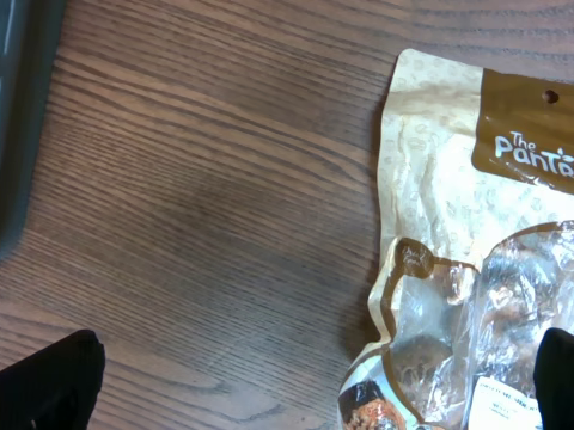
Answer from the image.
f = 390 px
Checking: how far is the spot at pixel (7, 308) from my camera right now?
26 centimeters
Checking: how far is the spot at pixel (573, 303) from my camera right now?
18 centimeters
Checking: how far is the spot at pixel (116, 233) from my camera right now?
24 centimeters
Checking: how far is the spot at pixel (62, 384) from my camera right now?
8 centimeters
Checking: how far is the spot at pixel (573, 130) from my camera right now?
19 centimeters
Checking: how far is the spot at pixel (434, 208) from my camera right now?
19 centimeters
